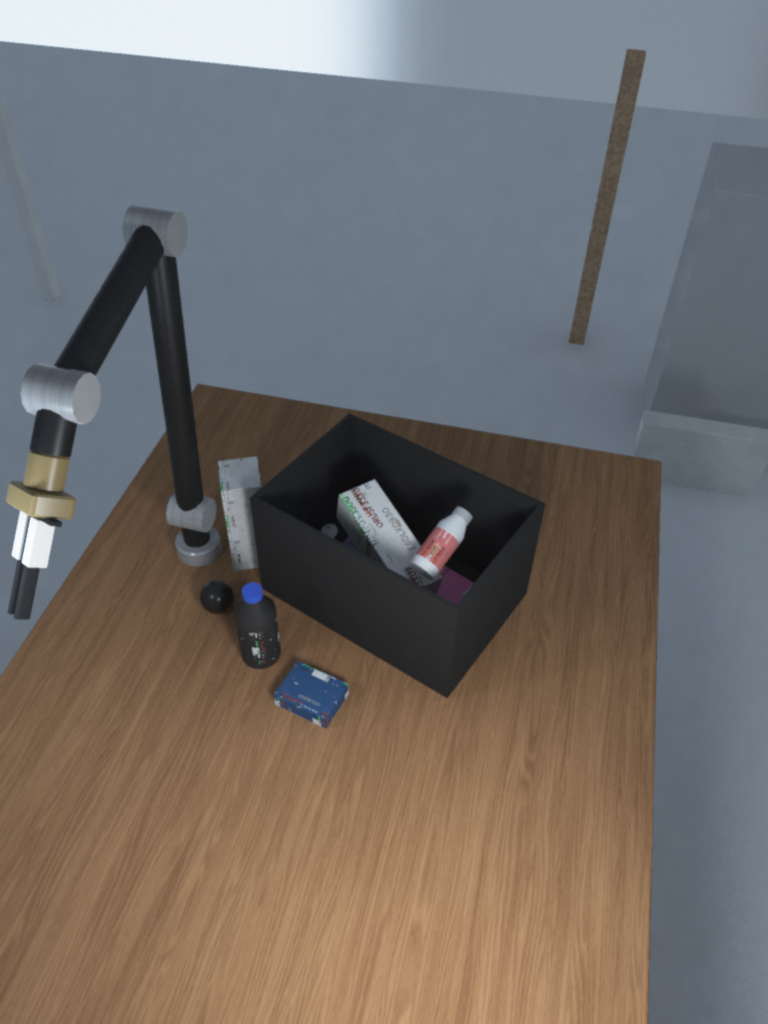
which is deeper the bottle at (441, 543) or the point at (292, 458)
the point at (292, 458)
depth from camera for the ball at (216, 597)
Report lengths in metres.
1.39 metres
I need to know if the box at (381, 532) is closer than 2 metres to the camera. Write 1 for yes and 0 for no.
1
What's the depth of the point at (219, 77) in this frame in metres?
5.21 metres
Is the point at (248, 638) set back farther from the camera than the point at (761, 413)? Write 1 for yes and 0 for no.
0
Is the point at (607, 947) more remote from the camera than the point at (265, 438)? Write 1 for yes and 0 for no.
0
how far between the ball at (216, 597) and the bottle at (441, 543)
Report lengths in metres.
0.39 metres
